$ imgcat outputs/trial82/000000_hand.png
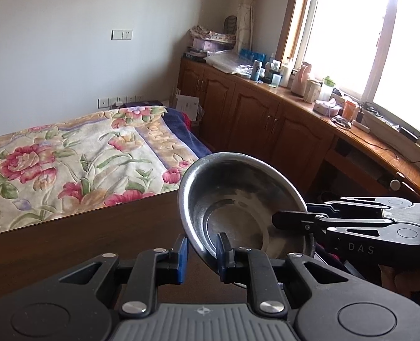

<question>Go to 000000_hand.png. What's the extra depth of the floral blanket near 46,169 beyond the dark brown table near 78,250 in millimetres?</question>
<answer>My estimate is 483 millimetres.</answer>
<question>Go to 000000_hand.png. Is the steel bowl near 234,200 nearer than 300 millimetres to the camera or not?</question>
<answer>yes</answer>
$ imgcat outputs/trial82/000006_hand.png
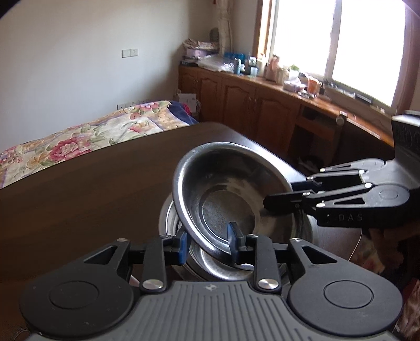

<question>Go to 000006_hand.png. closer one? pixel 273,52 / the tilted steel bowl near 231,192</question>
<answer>That would be the tilted steel bowl near 231,192.</answer>
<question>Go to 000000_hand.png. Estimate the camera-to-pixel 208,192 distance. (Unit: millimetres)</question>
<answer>Close to 199 millimetres.</answer>
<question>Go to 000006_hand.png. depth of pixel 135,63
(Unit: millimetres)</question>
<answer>Around 1625 millimetres.</answer>
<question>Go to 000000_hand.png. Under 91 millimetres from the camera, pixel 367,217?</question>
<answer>no</answer>
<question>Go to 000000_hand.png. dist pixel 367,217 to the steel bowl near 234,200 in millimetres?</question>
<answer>134 millimetres or so.</answer>
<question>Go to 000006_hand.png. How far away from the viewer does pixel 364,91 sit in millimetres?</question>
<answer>Roughly 1049 millimetres from the viewpoint.</answer>
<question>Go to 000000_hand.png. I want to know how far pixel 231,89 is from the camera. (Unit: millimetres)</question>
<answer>It's 1561 millimetres away.</answer>
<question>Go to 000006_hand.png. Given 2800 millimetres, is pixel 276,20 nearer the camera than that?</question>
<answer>yes</answer>
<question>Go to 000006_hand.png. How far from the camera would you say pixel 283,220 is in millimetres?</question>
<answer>194 millimetres or so.</answer>
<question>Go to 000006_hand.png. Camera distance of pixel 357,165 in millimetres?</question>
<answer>Depth: 180 millimetres.</answer>
